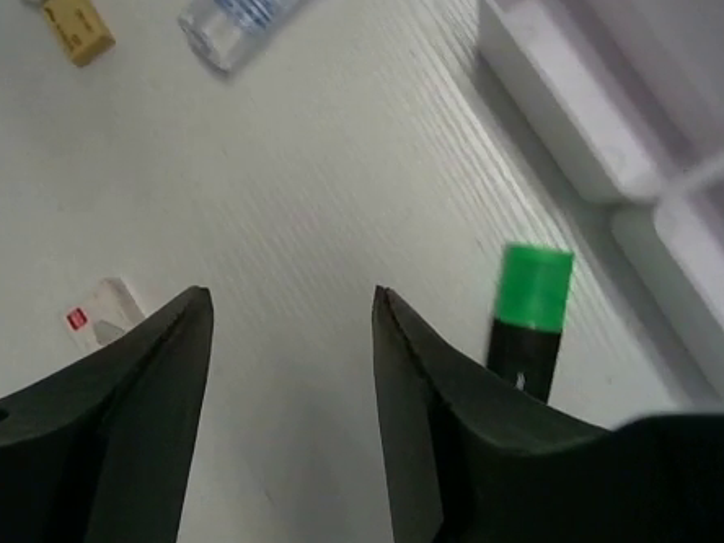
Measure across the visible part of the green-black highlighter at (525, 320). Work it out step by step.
Actual size ≈ 2.7 cm
Opposite edges: (494, 315), (563, 327)
Size in the image = sqrt((563 - 494)^2 + (327 - 315)^2) = 70 px
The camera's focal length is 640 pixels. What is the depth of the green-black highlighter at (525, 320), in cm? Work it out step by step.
Distance from the camera = focal length * actual size / size in the image = 640 * 2.7 / 70 = 24.7 cm
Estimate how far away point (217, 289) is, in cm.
30.1
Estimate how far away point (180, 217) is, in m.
0.305
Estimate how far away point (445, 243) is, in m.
0.278
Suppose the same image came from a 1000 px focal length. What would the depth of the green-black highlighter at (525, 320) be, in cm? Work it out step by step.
Distance from the camera = focal length * actual size / size in the image = 1000 * 2.7 / 70 = 38.6 cm
